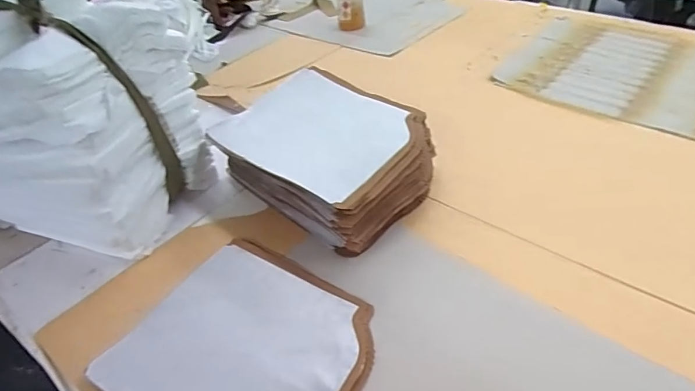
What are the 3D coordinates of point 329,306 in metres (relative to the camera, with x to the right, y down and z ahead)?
(-0.020, 0.123, 0.515)

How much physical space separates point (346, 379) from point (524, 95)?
62.3 centimetres

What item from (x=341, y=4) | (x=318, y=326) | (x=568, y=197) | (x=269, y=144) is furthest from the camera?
(x=341, y=4)

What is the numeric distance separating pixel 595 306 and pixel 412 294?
0.658 feet

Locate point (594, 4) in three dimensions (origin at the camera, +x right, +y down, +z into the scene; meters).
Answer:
(1.063, -0.822, 2.005)

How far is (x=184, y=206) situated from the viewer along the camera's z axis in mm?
647

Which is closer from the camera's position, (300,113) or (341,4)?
(300,113)

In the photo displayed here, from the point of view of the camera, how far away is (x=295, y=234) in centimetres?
61.4

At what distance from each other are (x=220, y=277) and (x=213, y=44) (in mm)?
769

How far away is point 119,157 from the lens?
50.0cm

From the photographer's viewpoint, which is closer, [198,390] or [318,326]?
[198,390]

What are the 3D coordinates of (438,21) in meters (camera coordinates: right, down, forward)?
(0.224, -0.426, 1.141)

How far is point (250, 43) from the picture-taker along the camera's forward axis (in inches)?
44.63

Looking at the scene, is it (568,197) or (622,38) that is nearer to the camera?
(568,197)

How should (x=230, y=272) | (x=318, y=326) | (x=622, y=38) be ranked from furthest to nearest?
(x=622, y=38)
(x=230, y=272)
(x=318, y=326)

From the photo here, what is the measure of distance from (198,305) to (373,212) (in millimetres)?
223

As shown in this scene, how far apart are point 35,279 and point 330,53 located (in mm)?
717

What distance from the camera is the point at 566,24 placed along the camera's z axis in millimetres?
1061

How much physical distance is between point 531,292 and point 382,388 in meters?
0.215

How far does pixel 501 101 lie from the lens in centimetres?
84.3

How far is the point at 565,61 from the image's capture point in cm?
93.6

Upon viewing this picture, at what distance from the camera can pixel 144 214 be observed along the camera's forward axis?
563 mm

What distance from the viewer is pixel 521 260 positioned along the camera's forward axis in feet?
1.838
